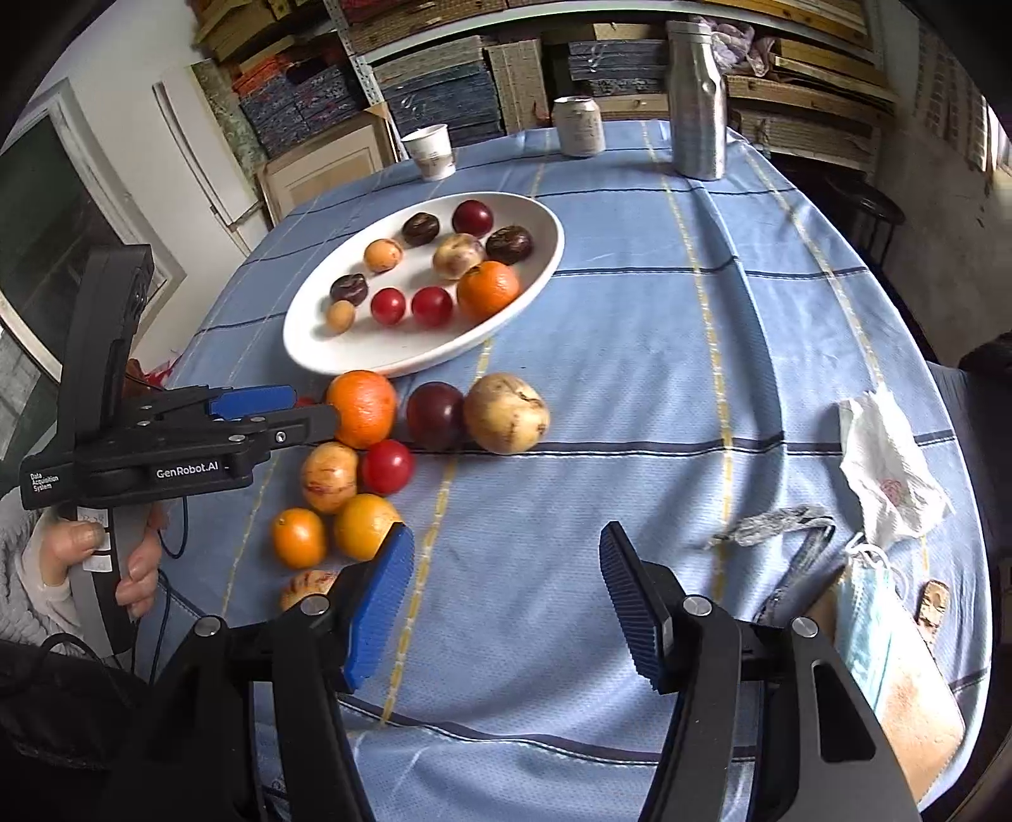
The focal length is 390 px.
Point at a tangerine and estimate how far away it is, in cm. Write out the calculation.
Location: (364, 398)
Endpoints: (354, 370), (373, 445)
Span in the image = √((373 - 354)² + (445 - 370)²) = 77 px
Real span ≈ 4.4 cm
Depth = focal length · real span / span in the image = 390 · 4.4 / 77 = 22.3 cm
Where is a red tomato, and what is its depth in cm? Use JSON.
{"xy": [388, 463], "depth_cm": 21.1}
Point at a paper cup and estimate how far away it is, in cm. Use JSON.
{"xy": [427, 147], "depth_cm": 45.2}
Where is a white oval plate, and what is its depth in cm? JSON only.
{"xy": [307, 346], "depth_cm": 29.8}
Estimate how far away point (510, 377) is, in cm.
20.8
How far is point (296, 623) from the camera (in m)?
0.067
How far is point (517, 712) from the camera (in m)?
0.138
